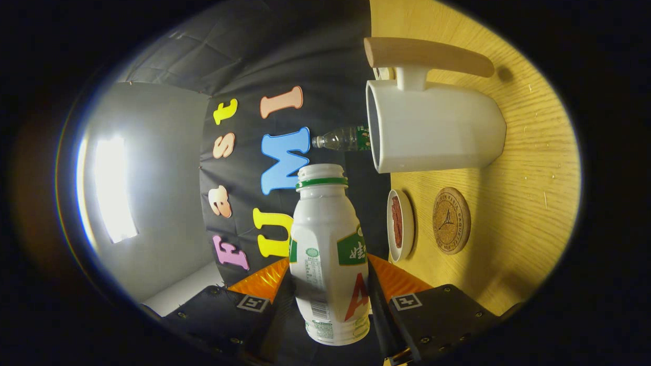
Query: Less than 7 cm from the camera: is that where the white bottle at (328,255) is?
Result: nope
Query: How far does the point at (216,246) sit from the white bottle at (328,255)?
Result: 129 cm
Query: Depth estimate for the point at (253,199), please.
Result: 88 cm
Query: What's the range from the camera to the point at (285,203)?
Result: 83 cm
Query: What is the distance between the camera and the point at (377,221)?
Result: 72 cm
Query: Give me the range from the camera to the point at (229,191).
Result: 92 cm
